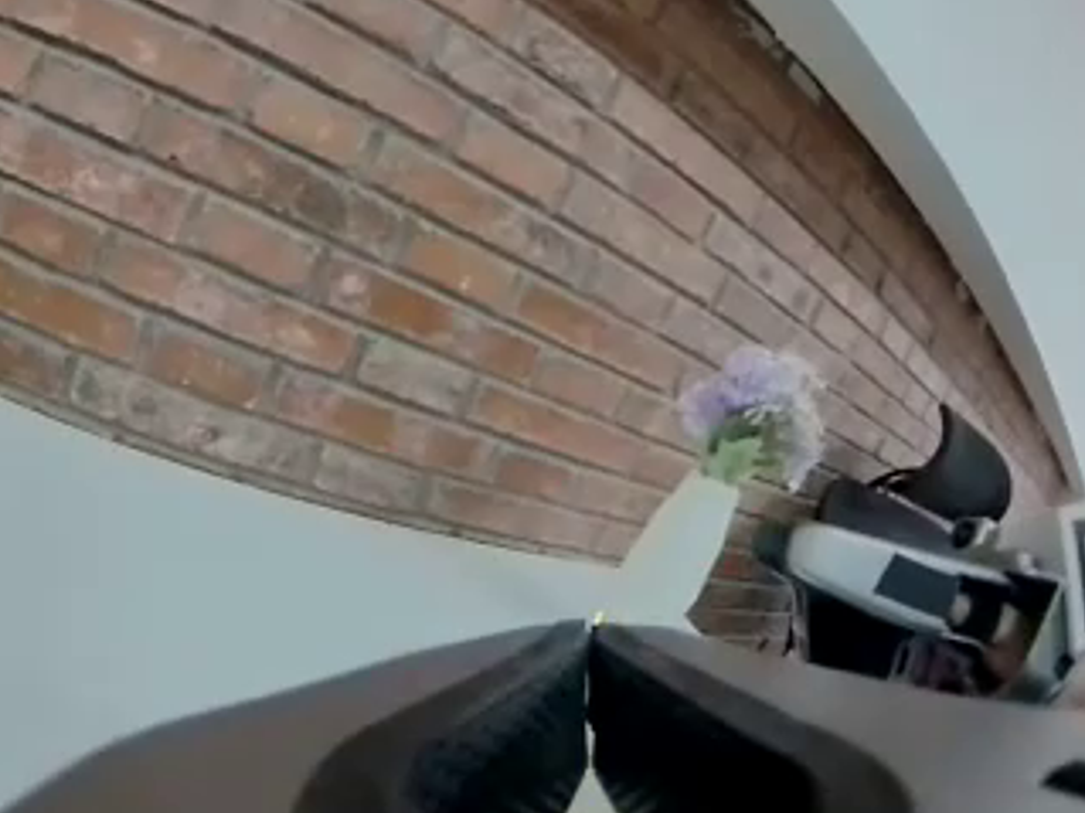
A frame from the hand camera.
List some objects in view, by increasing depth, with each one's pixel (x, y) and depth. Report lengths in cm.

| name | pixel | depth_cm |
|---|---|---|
| purple flower bouquet | [760, 413] | 39.1 |
| white vase | [675, 552] | 44.8 |
| black office chair | [960, 494] | 75.3 |

